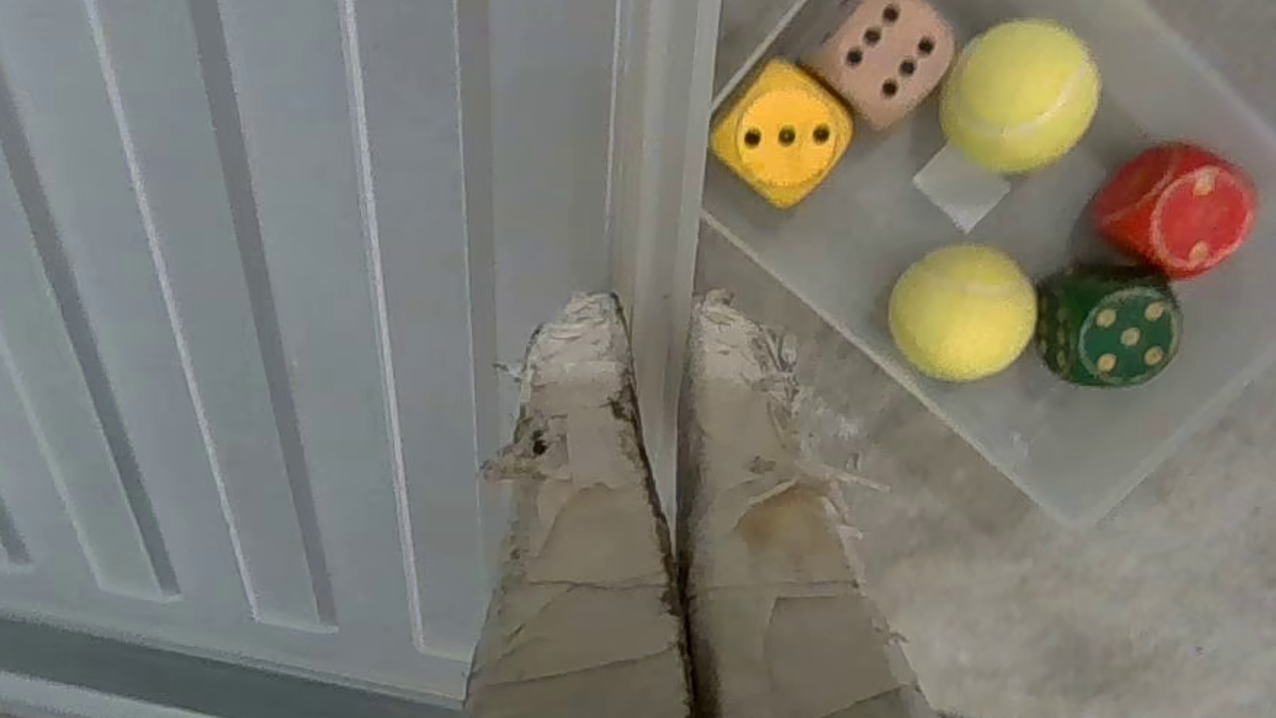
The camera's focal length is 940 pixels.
<question>How far should the jaws open to grab the balls at <1018, 95>?</question>
<answer>Roughly 6.1 cm</answer>
<question>If you stretched a string from the red die at <1173, 207> straight to the dice at <784, 133>, how long would it be?</question>
<answer>Roughly 17.4 cm</answer>
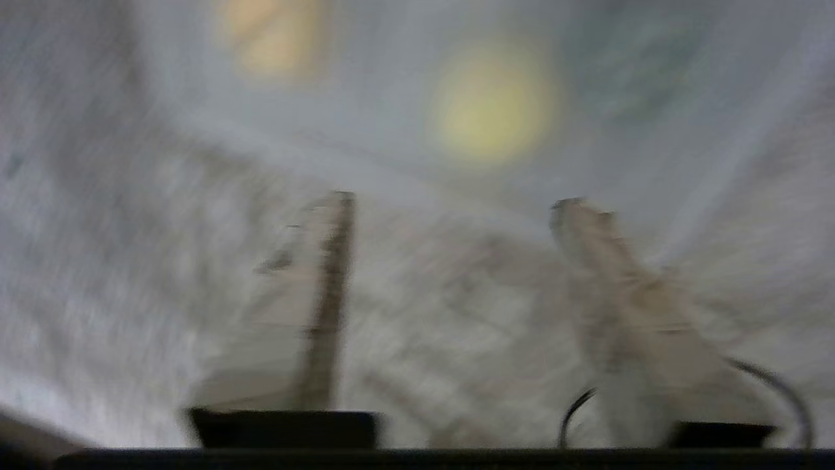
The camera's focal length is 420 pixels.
<question>How far should the jaws open to grab the tennis ball at <492, 105>?</question>
<answer>Roughly 7.3 cm</answer>
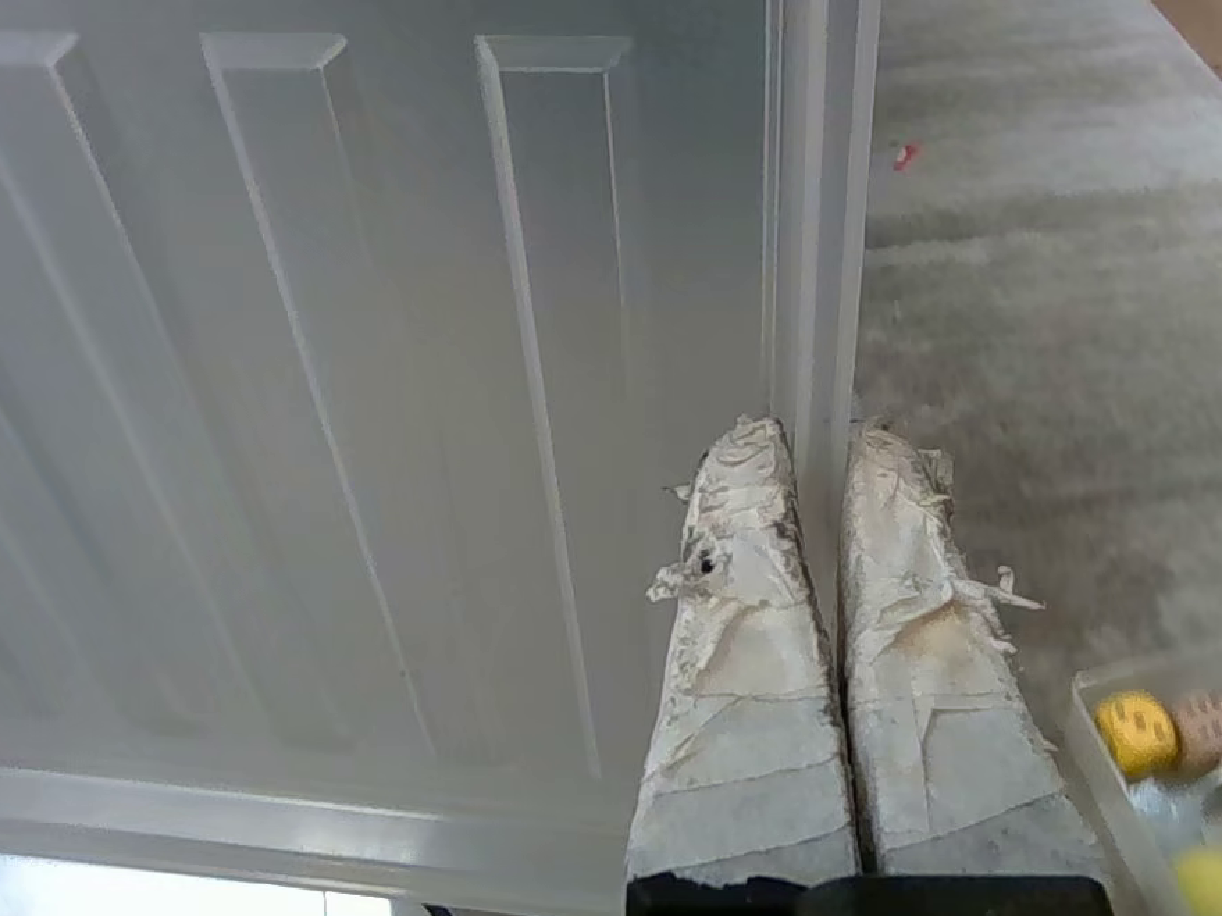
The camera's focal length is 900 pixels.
<question>How far should the jaws open to grab the yellow die at <1136, 731>?</question>
<answer>Roughly 5.3 cm</answer>
